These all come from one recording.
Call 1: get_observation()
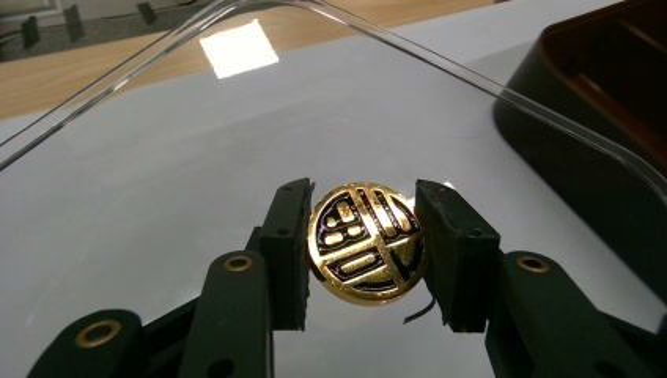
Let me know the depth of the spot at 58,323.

16.6cm

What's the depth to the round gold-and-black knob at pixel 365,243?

9.1cm

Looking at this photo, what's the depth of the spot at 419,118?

26.5cm

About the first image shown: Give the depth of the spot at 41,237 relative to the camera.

18.6cm

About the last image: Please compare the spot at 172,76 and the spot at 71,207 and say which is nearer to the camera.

The spot at 71,207

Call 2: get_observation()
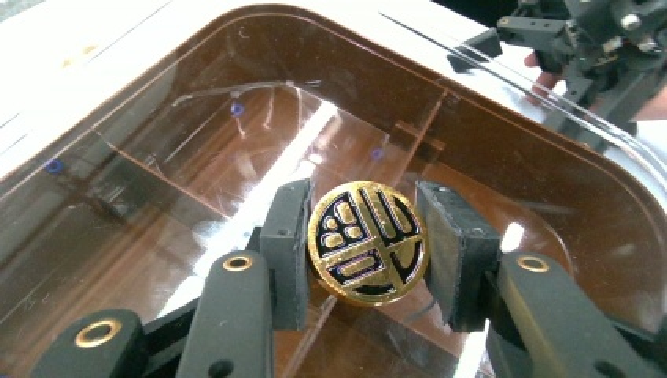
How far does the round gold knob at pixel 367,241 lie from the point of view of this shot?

8.9cm

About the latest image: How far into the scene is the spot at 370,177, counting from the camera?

22.1cm

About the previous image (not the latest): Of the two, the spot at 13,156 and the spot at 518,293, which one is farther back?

The spot at 13,156

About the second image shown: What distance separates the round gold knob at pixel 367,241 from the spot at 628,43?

20.2cm

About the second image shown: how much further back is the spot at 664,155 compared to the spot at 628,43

8.9cm

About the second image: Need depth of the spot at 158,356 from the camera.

6.1cm

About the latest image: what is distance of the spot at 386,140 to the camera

23.4cm

